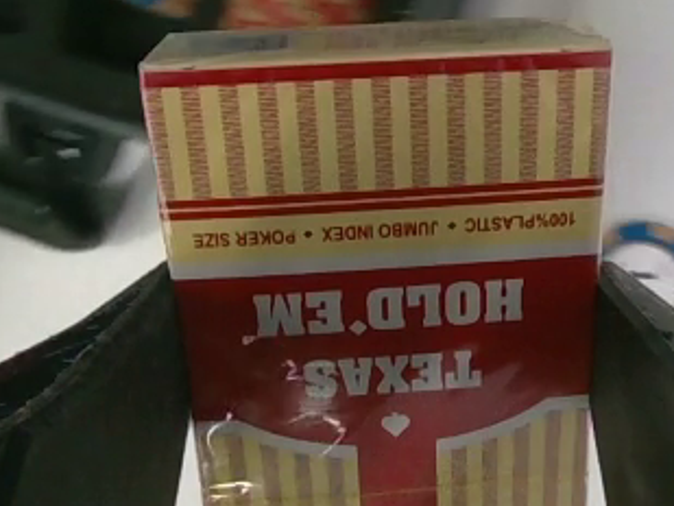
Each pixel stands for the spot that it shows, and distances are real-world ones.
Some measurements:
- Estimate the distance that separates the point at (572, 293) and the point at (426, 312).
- Around 2.2 centimeters
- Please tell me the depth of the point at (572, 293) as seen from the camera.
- Around 12.9 centimeters
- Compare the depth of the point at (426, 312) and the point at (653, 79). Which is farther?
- The point at (653, 79)
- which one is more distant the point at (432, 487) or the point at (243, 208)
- The point at (432, 487)
